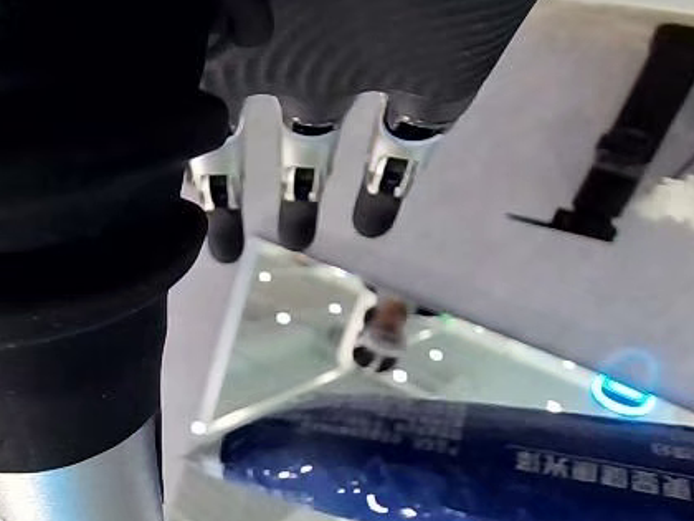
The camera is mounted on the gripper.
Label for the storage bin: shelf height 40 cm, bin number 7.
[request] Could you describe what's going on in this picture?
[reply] A wrist or gripper camera looks past a large black ribbed part at a pale surface, with silvery finger-like pieces with dark tips near the top. Below them are a shiny dark blue package with pale printing, a reflective area dotted with bright lights, and a glowing blue light. A black strap-like object lies at the upper right.
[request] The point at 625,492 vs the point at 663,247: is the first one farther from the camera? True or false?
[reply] False.
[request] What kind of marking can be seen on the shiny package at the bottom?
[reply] Pale printed characters
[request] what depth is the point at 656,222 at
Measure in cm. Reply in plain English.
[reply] The point at 656,222 appears at a camera distance of 54.2 centimetres.
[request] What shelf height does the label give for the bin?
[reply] The label gives a shelf height of 40 cm.
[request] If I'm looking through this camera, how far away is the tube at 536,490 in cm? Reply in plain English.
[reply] The distance between the camera and the tube at 536,490 comes out to 14.2 centimetres.
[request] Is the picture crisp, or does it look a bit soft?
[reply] Somewhat soft and blurry
